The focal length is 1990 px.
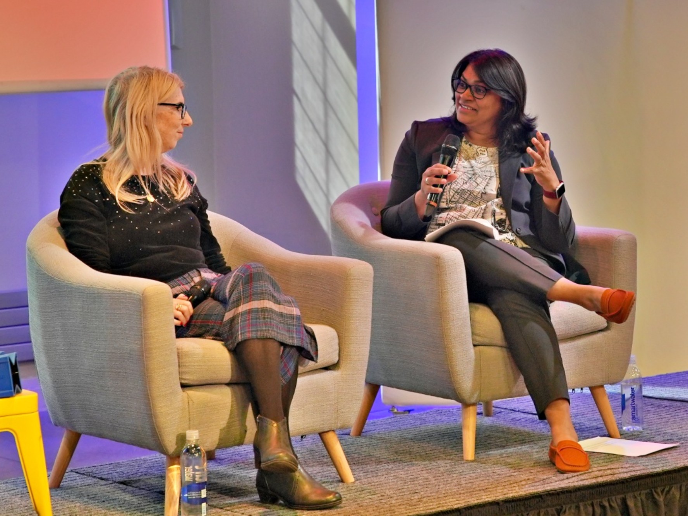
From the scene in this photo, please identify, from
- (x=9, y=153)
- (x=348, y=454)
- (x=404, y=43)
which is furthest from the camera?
(x=9, y=153)

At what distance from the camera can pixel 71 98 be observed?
33.4 ft

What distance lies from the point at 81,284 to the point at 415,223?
1652 mm

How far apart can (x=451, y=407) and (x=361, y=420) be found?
1064 millimetres

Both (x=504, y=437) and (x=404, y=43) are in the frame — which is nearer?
(x=504, y=437)

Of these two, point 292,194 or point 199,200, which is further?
point 292,194

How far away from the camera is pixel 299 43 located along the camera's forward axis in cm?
862

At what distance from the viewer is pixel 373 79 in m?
9.10

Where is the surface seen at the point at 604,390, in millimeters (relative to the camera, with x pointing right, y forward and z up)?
(894, 6834, -455)

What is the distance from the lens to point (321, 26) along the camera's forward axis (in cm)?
866

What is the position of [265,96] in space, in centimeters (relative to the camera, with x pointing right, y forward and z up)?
(-34, 850, 69)

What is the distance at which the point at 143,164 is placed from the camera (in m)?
5.87

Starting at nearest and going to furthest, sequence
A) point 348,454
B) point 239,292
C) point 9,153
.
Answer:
point 239,292 → point 348,454 → point 9,153

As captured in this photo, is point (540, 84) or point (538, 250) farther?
point (540, 84)

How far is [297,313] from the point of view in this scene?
5.38 metres

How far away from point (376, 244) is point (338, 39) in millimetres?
2434

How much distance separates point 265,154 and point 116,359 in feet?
11.5

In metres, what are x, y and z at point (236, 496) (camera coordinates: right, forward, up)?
(-0.30, 5.53, -0.66)

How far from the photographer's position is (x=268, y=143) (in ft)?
28.0

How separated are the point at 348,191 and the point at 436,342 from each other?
128 cm

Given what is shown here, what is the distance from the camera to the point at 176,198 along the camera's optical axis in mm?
5984

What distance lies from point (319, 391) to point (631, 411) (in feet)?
6.28

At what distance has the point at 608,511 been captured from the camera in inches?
218
